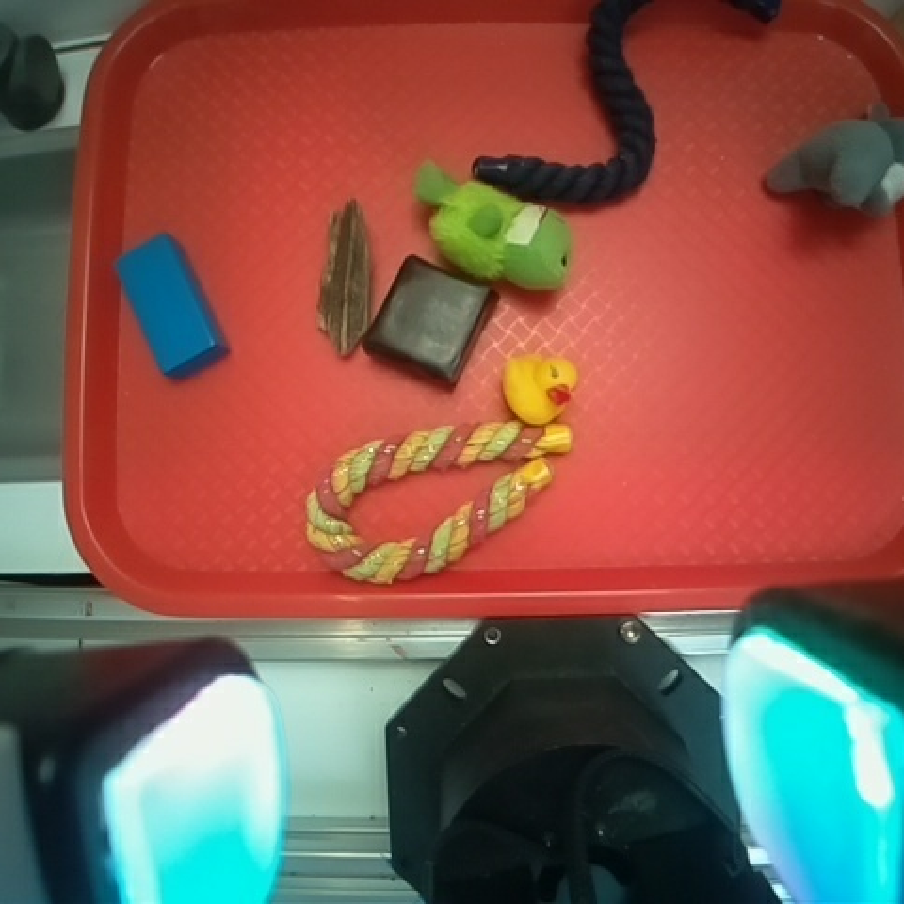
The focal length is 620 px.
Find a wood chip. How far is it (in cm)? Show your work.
Position in the image: (345, 277)
Edge pixels: (344, 204), (344, 355)
Size in the image = 355 - 204 = 151 px
Real size: about 6.9 cm
Depth = focal length * real size / size in the image = 620 * 6.9 / 151 = 28.3 cm
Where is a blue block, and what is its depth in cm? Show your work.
Position in the image: (174, 306)
Edge pixels: (138, 322), (203, 291)
Size in the image = sqrt((203 - 138)^2 + (322 - 291)^2) = 72 px
Real size: about 3.2 cm
Depth = focal length * real size / size in the image = 620 * 3.2 / 72 = 27.6 cm
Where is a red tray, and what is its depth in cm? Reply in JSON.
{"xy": [746, 415], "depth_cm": 28.1}
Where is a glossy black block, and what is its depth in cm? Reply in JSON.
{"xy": [432, 321], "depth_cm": 26.4}
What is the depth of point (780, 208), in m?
0.29
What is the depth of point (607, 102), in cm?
28.1
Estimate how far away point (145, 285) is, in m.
0.27
